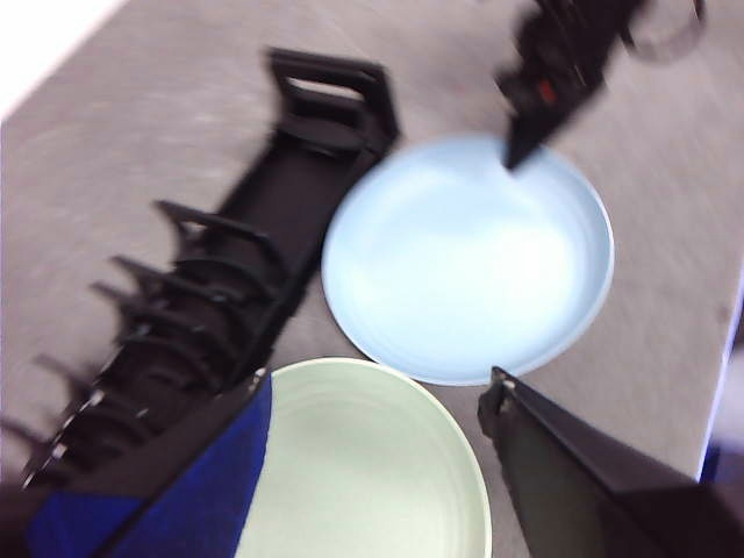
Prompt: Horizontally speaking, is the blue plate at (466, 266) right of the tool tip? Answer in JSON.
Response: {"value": true}

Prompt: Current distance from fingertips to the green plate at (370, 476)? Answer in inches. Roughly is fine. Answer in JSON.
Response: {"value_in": 9}

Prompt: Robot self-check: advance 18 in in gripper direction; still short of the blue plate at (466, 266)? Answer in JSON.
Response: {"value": false}

